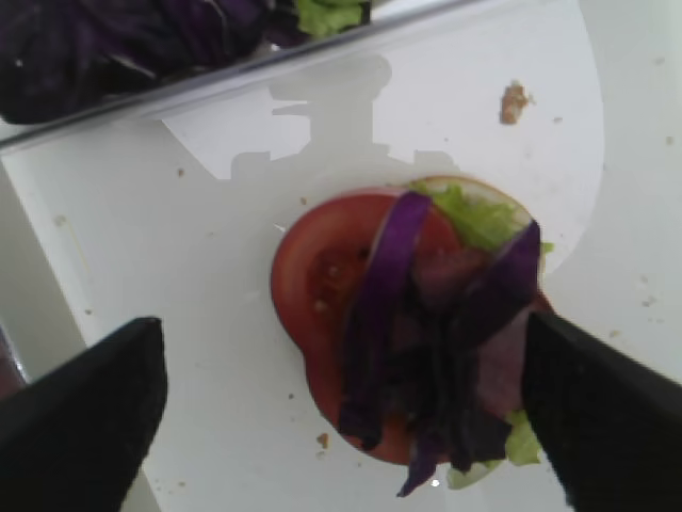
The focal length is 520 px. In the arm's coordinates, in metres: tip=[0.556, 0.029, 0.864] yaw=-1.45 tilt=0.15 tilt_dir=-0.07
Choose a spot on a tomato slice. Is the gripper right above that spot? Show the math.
Tomato slice: at (320, 276)
Going straight down, the gripper lands at: (342, 315)
Offset right in the picture ~ -0.006 m
Offset up in the picture ~ 0.006 m
Picture right, in the arm's axes = (cos(yaw), sin(yaw)) = (cos(-1.45), sin(-1.45)) = (0.121, -0.993)
Picture up, in the arm's axes = (-sin(yaw), cos(yaw)) = (0.993, 0.121)
Move = offset right * picture right + offset up * picture up = -0.006 * (0.121, -0.993) + 0.006 * (0.993, 0.121) = (0.005, 0.007) m
New position = tip + move = (0.556, 0.029) + (0.005, 0.007) = (0.561, 0.036) m
Length of the move = sqrt(0.005**2 + 0.007**2) = 0.009 m
Lined up (within 0.02 m)? 0.009 < 0.02, so yes
